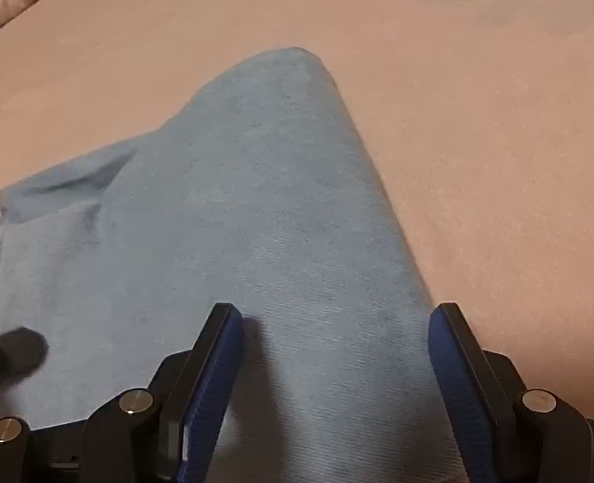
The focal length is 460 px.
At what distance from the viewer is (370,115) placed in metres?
0.191

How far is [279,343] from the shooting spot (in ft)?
0.450

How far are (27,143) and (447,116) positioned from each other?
1.079 ft

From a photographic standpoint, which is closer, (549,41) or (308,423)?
(308,423)

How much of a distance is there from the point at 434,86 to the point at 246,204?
9.4 centimetres

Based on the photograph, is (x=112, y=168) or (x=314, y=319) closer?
(x=314, y=319)

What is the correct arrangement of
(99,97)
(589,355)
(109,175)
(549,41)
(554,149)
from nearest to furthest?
(589,355) < (554,149) < (549,41) < (109,175) < (99,97)

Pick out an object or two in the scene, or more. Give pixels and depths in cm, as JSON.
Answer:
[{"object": "pants", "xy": [263, 245], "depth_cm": 15.7}]

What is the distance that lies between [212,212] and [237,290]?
0.036m

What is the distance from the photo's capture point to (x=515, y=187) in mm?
147

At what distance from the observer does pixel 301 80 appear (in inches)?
7.37

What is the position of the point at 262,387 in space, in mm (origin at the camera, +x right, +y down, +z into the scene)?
(-10, 43, 132)

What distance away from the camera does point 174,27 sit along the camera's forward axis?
32.0cm

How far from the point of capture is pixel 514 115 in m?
0.160

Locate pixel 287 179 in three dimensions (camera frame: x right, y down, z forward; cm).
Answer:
(-0.4, -2.2, 16.5)

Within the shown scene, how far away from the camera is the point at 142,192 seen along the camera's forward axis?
0.199m

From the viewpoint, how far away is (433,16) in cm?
20.8

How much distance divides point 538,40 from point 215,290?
17.3 centimetres
